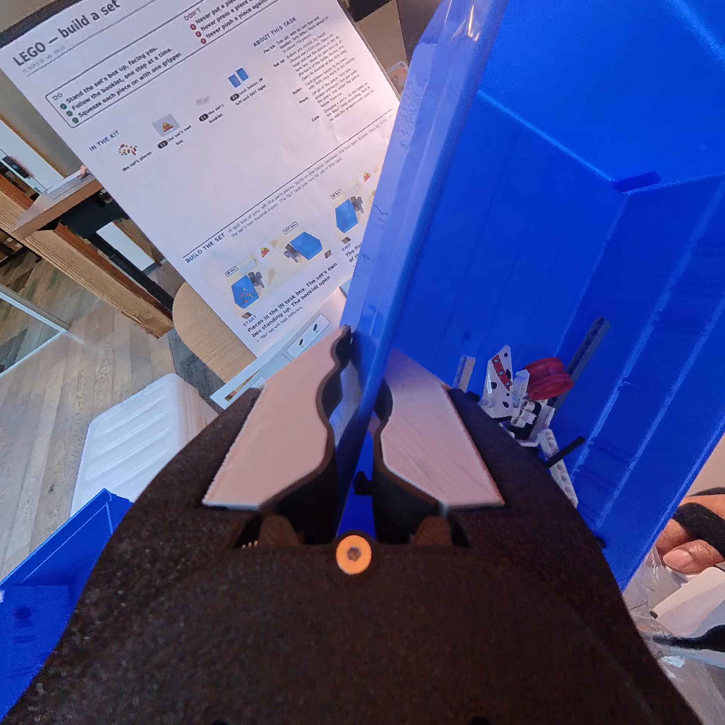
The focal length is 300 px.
Seen from the camera, pixel (7, 122) lies at a depth of 224.3 cm.
Looking at pixel (700, 569) and pixel (52, 717), the camera sits closer to pixel (52, 717).
The segment joining pixel (708, 176) and pixel (590, 217) has a length of 5.8 cm.
From the viewpoint of this photo, pixel (590, 217) is 21.3 cm away.
